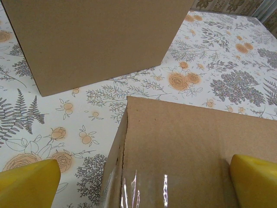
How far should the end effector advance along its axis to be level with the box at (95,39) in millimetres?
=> 155 mm
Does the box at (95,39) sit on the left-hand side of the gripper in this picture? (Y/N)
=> Y
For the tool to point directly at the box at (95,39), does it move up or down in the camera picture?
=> up
